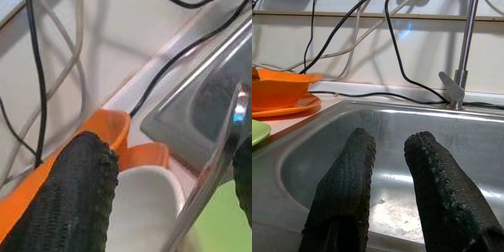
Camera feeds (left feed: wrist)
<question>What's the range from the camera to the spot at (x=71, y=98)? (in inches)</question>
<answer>Approximately 23.1 inches.</answer>
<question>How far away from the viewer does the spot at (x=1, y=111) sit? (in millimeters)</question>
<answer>Maybe 569 millimeters.</answer>
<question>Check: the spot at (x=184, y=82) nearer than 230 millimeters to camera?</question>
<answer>No</answer>
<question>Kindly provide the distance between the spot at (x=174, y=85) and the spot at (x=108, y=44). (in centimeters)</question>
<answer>roughly 11.2 centimeters</answer>
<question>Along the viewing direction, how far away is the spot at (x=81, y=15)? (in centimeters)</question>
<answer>It's roughly 50.2 centimeters from the lens.</answer>
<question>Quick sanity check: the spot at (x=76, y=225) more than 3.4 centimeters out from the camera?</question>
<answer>Yes</answer>
